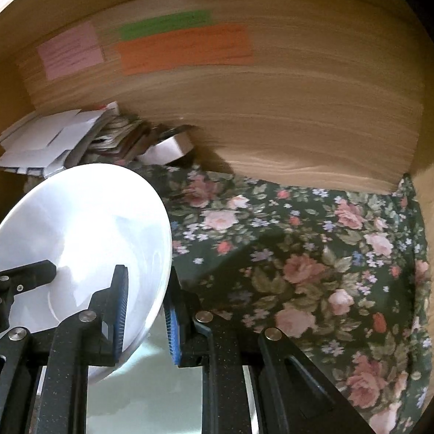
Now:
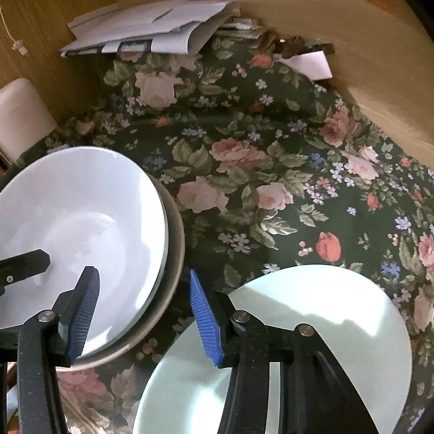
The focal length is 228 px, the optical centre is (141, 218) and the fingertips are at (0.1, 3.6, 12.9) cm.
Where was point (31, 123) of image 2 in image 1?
out of view
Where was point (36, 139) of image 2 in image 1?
out of view
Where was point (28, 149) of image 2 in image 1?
out of view
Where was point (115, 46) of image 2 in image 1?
[25, 170]
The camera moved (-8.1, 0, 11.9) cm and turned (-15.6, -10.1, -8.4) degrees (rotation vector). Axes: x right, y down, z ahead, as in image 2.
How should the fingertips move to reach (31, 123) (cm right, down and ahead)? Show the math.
In image 1: out of view, so can't triangulate
Depth by eye: about 22.6 cm
Right of the camera: about -12.8 cm
Down from the camera: about -11.0 cm
From the fingertips = (right, down, depth) - fingertips = (-12.8, -11.0, 22.6) - (0.1, 3.6, 12.9) = (-12.9, -14.6, 9.7) cm
Between the fingers? no
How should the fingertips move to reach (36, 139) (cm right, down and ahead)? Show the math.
In image 1: out of view, so can't triangulate
Depth by eye: about 24.0 cm
Right of the camera: about -12.6 cm
Down from the camera: about -9.4 cm
From the fingertips = (right, down, depth) - fingertips = (-12.6, -9.4, 24.0) - (0.1, 3.6, 12.9) = (-12.7, -13.0, 11.1) cm
Between the fingers? no
